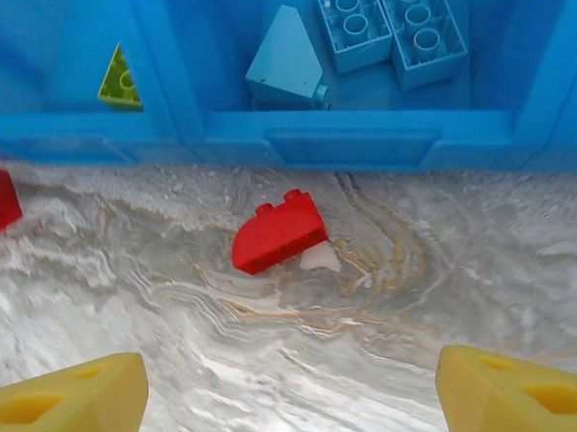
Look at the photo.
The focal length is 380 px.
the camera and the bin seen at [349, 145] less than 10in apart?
yes
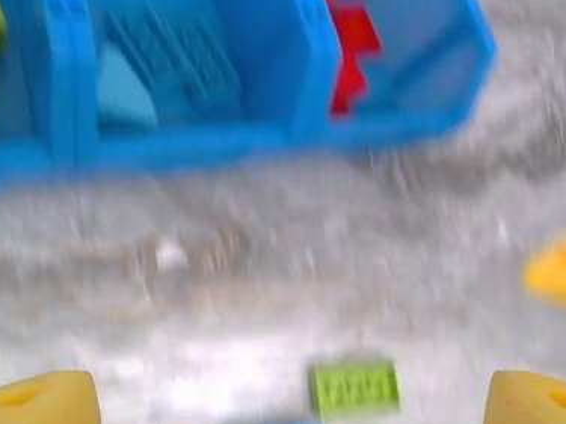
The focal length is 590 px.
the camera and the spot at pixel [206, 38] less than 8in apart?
no
